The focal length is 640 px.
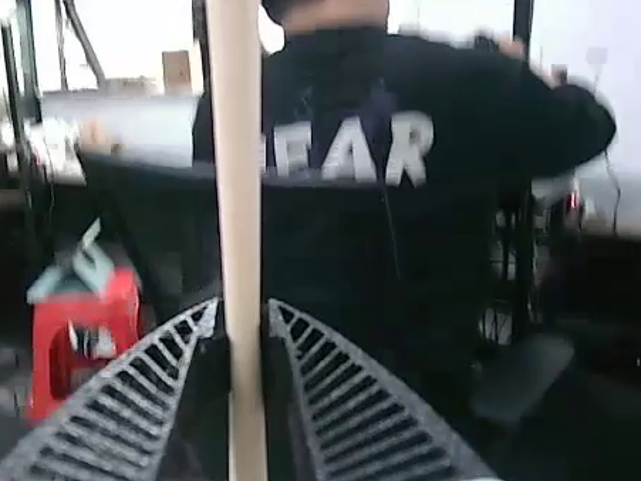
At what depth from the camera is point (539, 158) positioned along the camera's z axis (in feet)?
2.17

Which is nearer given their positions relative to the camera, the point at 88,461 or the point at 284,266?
the point at 88,461

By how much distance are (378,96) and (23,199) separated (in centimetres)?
136.0

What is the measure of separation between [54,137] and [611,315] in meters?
1.42

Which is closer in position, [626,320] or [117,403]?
[117,403]

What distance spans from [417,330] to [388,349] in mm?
35

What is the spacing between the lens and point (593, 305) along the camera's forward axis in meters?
1.19

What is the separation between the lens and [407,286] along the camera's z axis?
65.7 centimetres

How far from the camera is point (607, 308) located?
1181 millimetres

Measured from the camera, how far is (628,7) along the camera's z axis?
4.713 ft

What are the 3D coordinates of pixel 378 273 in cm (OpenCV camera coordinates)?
(5.7, 3.3, 64.4)

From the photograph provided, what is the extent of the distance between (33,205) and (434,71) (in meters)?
1.38

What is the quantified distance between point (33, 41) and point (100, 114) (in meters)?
0.50

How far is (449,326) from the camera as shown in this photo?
0.70m

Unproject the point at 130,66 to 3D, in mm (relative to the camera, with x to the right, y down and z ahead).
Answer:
(-654, -598, 2160)

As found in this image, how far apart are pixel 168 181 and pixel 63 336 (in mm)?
761

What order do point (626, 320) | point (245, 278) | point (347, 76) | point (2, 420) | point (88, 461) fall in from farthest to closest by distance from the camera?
point (626, 320)
point (347, 76)
point (2, 420)
point (245, 278)
point (88, 461)

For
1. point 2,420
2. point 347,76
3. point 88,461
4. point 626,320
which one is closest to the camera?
point 88,461

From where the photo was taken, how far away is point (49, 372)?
1.29 m

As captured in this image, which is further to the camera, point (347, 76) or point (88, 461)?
point (347, 76)

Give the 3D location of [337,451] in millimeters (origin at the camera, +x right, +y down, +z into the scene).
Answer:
(2, 29, 92)

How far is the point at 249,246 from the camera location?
0.393 feet

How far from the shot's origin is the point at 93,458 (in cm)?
8.5
